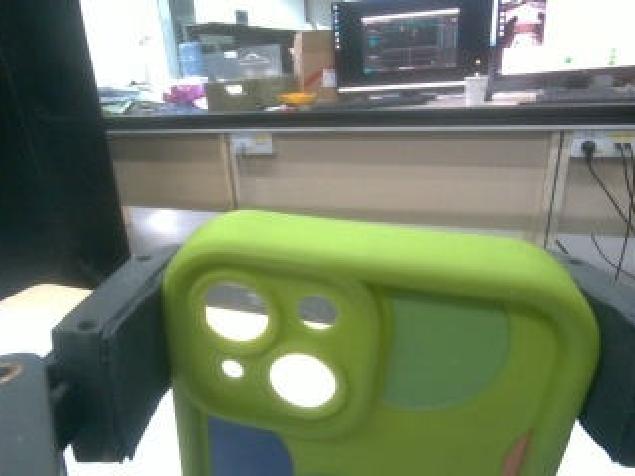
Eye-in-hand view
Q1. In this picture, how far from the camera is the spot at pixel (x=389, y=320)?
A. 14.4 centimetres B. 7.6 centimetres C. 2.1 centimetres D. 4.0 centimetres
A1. B

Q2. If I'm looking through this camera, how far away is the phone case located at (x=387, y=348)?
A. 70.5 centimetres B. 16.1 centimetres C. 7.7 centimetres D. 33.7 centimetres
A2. C

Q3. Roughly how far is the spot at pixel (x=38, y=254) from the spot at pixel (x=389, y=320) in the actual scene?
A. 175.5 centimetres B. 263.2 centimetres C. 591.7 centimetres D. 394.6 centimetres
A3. A

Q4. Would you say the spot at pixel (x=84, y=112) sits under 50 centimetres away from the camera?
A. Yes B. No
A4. B

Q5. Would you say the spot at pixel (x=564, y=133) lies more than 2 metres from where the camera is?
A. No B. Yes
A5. A

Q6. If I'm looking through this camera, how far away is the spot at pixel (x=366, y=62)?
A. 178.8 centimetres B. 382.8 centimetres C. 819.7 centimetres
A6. A

